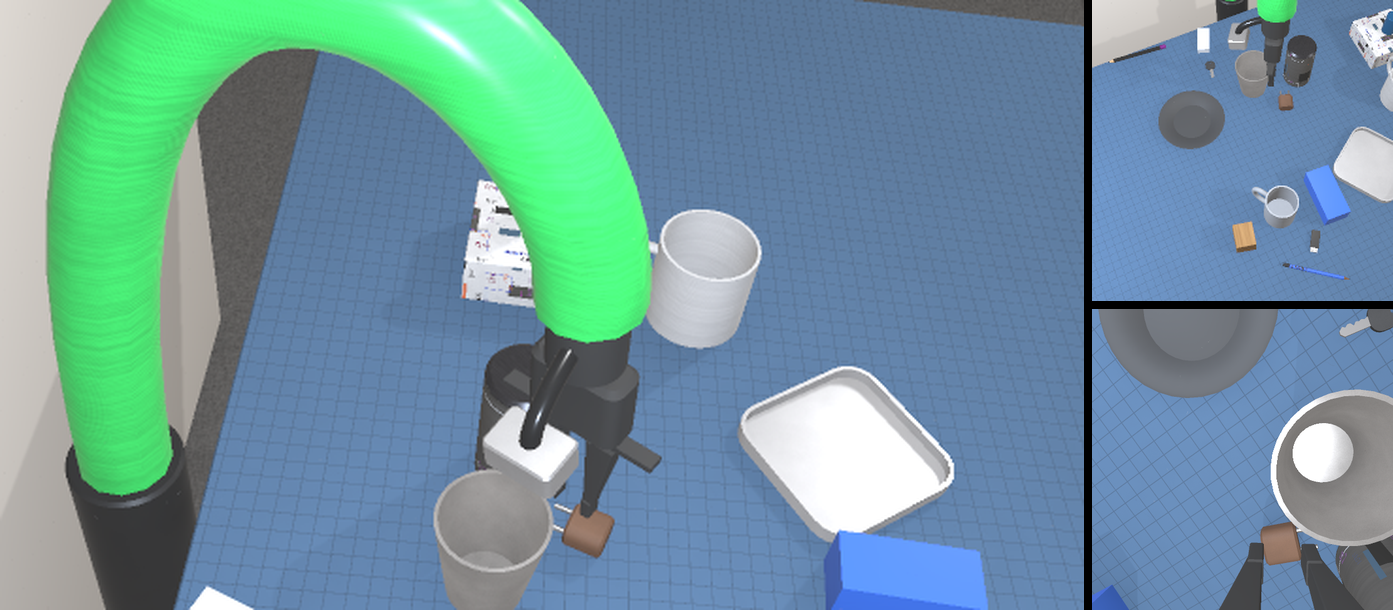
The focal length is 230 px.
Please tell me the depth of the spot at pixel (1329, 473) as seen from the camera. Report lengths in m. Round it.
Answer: 0.21
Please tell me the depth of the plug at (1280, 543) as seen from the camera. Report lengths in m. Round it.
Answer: 0.20
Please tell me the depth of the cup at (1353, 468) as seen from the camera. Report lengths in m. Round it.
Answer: 0.20
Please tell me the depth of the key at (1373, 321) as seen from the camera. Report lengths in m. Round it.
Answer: 0.18
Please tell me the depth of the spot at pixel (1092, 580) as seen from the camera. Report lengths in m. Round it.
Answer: 0.27
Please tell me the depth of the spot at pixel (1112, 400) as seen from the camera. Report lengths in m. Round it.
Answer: 0.24
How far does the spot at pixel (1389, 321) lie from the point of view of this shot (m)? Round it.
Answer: 0.18
